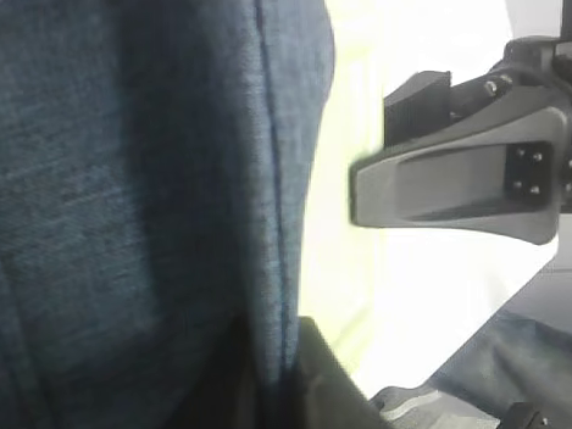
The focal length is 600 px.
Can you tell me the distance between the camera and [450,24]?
2.002 ft

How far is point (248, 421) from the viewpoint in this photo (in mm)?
82

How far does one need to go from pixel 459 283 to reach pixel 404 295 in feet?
0.315

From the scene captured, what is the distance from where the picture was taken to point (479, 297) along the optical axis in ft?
2.006

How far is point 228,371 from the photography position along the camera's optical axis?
95 millimetres

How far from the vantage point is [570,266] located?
106.2 cm

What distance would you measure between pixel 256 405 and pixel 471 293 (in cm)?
54.7

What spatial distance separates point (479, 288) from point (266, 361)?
55.5 centimetres

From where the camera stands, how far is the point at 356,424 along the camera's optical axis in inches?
3.21

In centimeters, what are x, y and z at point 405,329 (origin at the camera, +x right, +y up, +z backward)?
(10.0, -9.7, -51.3)

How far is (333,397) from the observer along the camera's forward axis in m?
0.088

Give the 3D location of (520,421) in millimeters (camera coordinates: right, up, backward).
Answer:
(235, -207, -622)

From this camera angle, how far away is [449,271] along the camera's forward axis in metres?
0.575

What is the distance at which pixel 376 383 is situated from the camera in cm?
47.8

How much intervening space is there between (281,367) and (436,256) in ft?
1.587

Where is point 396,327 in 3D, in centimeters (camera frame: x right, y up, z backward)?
(9.2, -9.3, -50.4)
